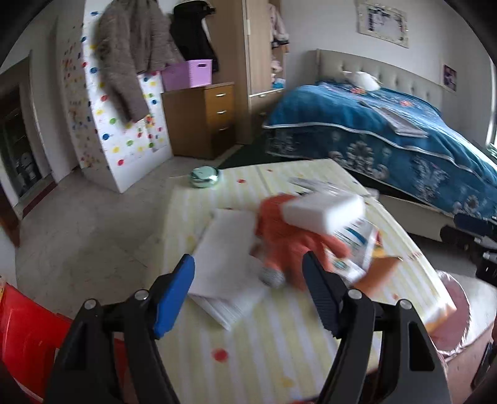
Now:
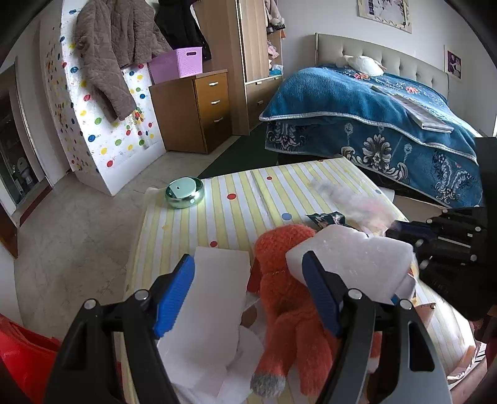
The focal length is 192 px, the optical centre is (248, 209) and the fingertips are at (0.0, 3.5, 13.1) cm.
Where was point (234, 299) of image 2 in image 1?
[243, 240]
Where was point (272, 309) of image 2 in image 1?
[272, 239]
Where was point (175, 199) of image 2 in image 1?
[199, 180]
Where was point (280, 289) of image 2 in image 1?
[277, 228]
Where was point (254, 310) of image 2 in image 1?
[258, 245]
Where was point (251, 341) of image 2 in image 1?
[256, 262]
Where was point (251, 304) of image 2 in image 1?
[256, 241]
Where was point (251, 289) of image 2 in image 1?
[256, 233]
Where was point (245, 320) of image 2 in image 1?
[252, 251]
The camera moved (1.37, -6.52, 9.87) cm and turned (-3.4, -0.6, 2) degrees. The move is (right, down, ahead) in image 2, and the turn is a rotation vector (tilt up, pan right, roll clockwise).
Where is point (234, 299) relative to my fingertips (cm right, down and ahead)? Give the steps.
Same point in image 1: (243, 240)
Lens distortion: too large to triangulate
Estimated depth ≈ 18.6 cm
Right of the camera ≈ -1.4 cm
Down from the camera ≈ 9.4 cm
Offset = (right, down, depth) − fingertips = (-1.4, 9.4, 18.6) − (0.0, 3.5, 13.1) = (-1.4, 5.9, 5.5) cm
Between the fingers? no
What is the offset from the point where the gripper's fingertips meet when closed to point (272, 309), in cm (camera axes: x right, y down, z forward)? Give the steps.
Same point in image 1: (272, 239)
Lens distortion: too large to triangulate
Estimated depth ≈ 15.1 cm
Right of the camera ≈ 2.1 cm
Down from the camera ≈ 8.8 cm
Offset = (right, down, depth) − fingertips = (2.1, 8.8, 15.1) − (0.0, 3.5, 13.1) = (2.1, 5.3, 2.0) cm
Between the fingers? no
